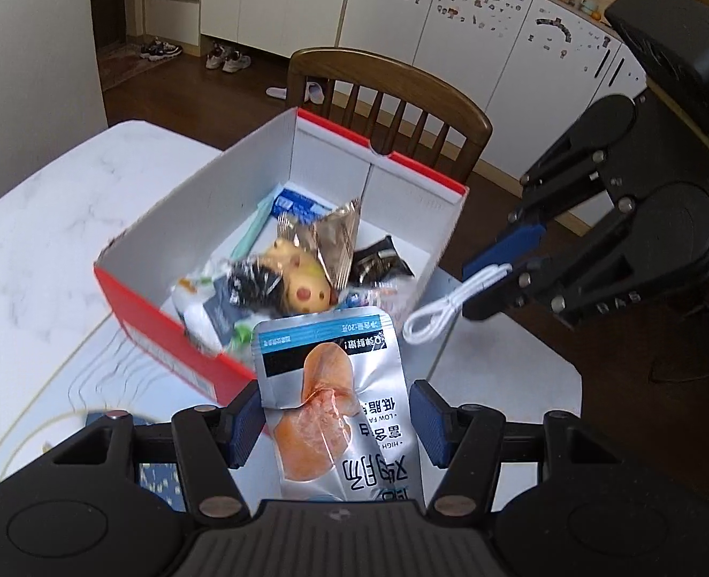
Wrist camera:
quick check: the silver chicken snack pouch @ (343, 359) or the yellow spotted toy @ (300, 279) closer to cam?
Should be the silver chicken snack pouch.

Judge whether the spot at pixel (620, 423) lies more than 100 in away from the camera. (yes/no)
no

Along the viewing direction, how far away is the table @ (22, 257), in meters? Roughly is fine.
Close to 0.34 m.

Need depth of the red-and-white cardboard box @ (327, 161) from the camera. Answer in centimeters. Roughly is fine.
The depth is 44 cm.

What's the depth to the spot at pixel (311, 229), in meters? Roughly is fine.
It's about 0.38 m away.

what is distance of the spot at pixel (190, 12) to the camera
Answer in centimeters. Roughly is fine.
The camera is 196 cm from the spot at pixel (190, 12).

